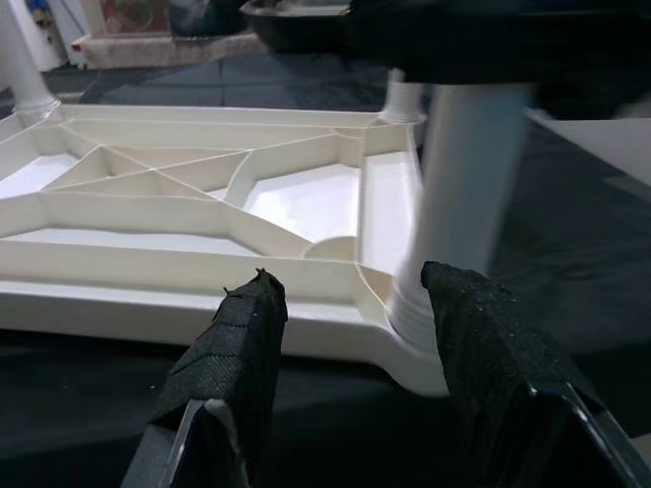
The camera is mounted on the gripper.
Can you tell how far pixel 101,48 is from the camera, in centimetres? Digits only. 107.4
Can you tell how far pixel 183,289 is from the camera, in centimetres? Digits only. 23.1
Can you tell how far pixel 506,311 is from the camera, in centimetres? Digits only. 7.5
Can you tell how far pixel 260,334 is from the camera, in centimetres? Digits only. 7.8
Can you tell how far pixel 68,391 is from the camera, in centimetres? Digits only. 21.3
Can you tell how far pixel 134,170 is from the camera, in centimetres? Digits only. 37.9
